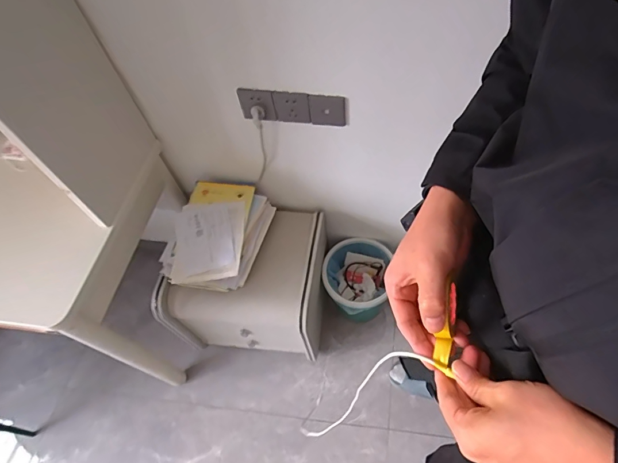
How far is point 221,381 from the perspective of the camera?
1398 mm

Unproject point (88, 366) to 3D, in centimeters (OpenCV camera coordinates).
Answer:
(-77.7, 48.1, 145.6)

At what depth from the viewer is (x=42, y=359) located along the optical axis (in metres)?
1.509

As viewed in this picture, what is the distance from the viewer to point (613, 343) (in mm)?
190

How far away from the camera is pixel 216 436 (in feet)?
4.355

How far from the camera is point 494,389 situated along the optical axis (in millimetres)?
295

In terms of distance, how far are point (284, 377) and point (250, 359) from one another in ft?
0.469

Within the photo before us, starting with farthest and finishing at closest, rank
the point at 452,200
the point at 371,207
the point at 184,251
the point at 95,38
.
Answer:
the point at 371,207
the point at 184,251
the point at 95,38
the point at 452,200

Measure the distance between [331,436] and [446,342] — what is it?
109.2cm

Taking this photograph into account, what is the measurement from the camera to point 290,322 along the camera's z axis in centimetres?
113.4

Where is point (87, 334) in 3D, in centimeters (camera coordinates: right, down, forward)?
(-51.1, 23.9, 95.2)

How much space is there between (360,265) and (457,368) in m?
1.079

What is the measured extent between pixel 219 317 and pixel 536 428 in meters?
0.955

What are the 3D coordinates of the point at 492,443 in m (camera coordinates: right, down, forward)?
(0.133, 0.154, 0.266)

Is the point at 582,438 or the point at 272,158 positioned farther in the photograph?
the point at 272,158

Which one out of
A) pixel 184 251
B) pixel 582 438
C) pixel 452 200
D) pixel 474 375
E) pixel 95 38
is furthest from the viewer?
pixel 184 251

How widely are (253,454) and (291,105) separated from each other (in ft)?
3.678

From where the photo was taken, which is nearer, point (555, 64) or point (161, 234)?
point (555, 64)

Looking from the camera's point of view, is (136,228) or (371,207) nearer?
(136,228)

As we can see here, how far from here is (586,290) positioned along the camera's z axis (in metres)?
0.201

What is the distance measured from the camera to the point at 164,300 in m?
1.142

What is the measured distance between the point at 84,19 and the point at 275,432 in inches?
49.57

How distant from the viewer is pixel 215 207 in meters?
1.152
